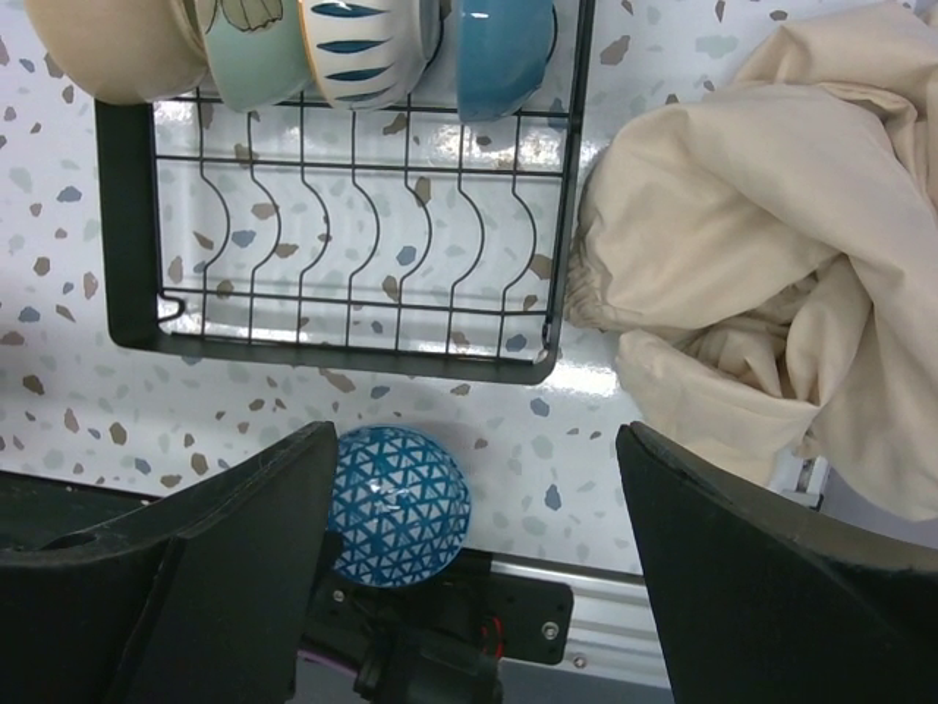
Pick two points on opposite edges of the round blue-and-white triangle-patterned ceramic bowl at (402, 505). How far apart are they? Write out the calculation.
Actual span ≈ 10.3 cm
Edges: (390, 587), (411, 428)
Apparent span = √((411 - 390)² + (587 - 428)²) = 160 px
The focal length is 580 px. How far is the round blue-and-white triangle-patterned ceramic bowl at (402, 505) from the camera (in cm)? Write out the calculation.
Depth = focal length · actual span / apparent span = 580 · 10.3 / 160 = 37.3 cm
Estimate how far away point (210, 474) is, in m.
0.464
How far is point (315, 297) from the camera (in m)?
0.423
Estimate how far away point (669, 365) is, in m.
0.317
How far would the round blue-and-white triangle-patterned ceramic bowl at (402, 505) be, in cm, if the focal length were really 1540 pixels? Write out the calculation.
Depth = focal length · actual span / apparent span = 1540 · 10.3 / 160 = 99.1 cm
